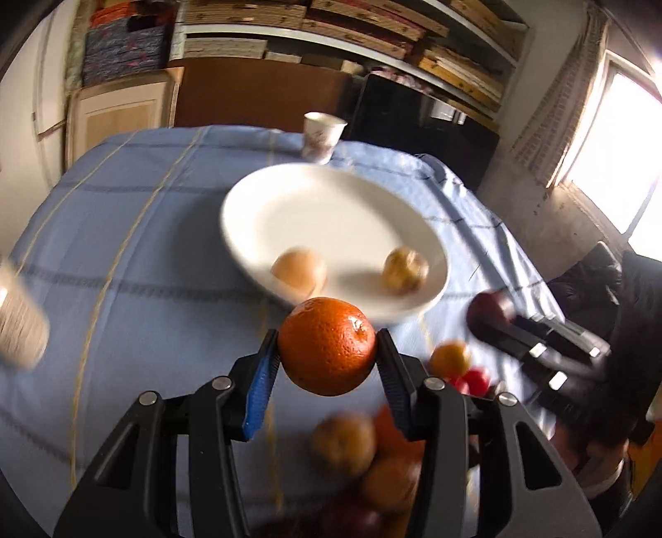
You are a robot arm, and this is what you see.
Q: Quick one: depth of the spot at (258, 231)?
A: Looks like 26 centimeters.
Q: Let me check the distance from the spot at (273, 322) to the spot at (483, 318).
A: Around 16 centimeters, point to point.
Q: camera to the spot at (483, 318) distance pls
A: I'd estimate 14 centimeters.
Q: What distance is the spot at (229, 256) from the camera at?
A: 24 centimeters or so.
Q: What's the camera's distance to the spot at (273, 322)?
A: The depth is 20 centimeters.
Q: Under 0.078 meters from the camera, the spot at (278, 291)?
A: No
